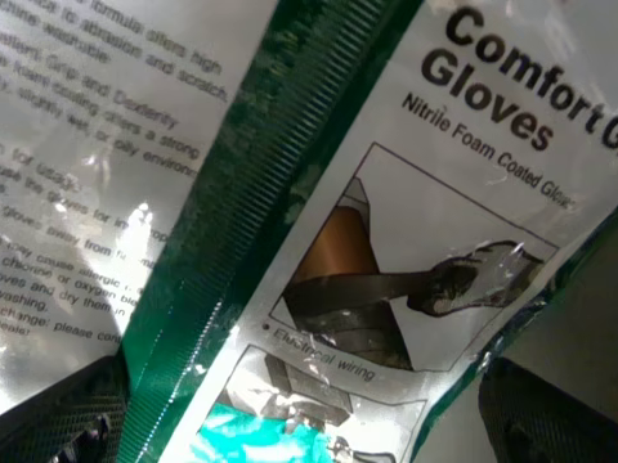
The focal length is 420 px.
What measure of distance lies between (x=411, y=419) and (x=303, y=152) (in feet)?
0.233

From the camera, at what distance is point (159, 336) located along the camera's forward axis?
90 millimetres

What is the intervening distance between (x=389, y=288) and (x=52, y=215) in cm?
7.0

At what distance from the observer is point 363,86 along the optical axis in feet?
0.254

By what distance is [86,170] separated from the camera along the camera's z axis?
7.8 centimetres

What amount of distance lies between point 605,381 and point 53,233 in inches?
5.18

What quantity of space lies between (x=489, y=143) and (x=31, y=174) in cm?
8.8

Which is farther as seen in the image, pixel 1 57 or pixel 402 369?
pixel 402 369

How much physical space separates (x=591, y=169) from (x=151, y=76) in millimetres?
90

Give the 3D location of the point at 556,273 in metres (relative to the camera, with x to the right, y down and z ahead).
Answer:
(0.056, 0.010, 0.096)

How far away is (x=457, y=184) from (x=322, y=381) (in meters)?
0.053

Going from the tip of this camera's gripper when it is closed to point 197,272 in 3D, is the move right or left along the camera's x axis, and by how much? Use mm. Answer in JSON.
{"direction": "left", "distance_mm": 20}

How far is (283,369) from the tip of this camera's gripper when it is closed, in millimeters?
4

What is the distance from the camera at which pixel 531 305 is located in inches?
3.88

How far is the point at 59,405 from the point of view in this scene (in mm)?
73

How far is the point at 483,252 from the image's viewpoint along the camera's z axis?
9.1 cm

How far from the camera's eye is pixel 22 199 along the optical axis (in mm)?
78

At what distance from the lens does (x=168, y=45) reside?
2.83 inches

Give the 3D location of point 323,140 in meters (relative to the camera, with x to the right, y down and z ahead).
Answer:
(0.003, -0.017, 0.080)

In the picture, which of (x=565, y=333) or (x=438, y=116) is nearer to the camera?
(x=438, y=116)

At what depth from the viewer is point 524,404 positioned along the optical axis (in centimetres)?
7.7

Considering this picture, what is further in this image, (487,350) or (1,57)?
(487,350)

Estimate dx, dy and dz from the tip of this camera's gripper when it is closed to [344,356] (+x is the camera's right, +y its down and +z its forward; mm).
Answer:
(11, -5, 0)

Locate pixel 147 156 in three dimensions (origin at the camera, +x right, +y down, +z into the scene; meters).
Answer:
(-0.031, -0.014, 0.078)
